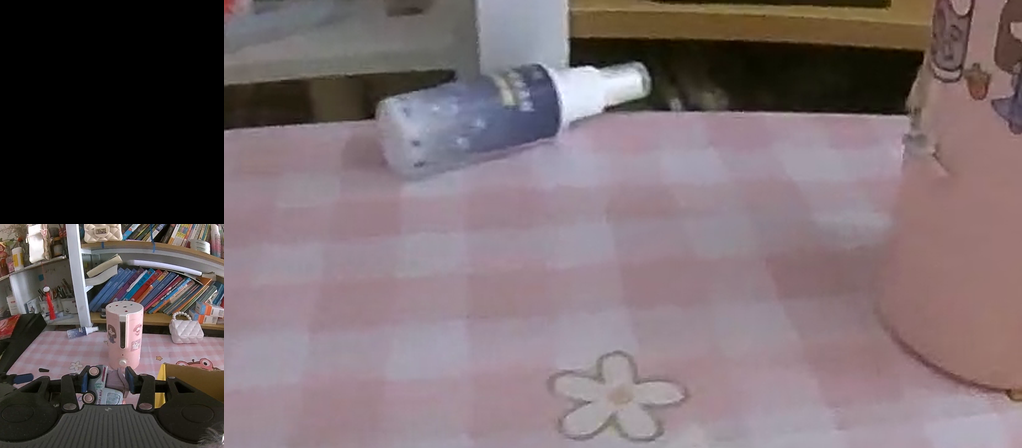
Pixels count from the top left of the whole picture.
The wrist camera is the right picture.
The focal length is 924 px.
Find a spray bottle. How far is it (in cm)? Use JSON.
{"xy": [491, 99], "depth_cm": 35.9}
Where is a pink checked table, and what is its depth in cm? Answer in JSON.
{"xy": [320, 307], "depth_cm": 29.9}
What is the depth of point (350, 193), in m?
0.354
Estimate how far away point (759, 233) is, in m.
0.340
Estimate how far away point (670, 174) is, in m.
0.370
